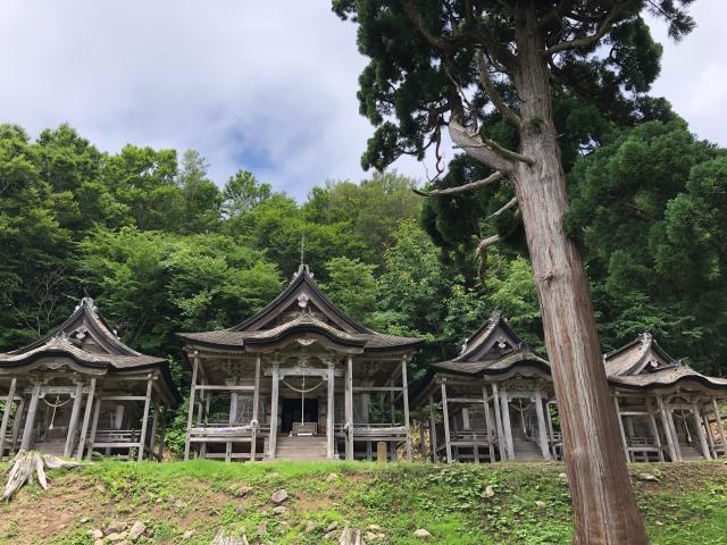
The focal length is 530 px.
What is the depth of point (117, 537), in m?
8.945
